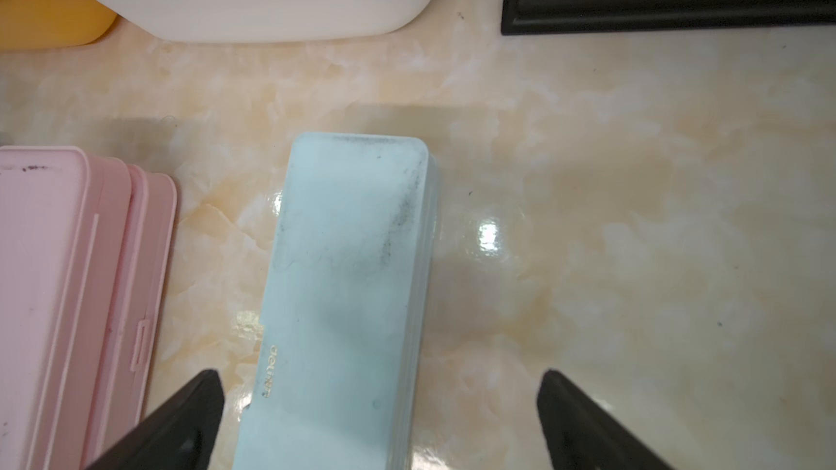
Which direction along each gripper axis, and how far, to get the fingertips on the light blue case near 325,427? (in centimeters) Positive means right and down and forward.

(-2.2, 3.8, 1.4)

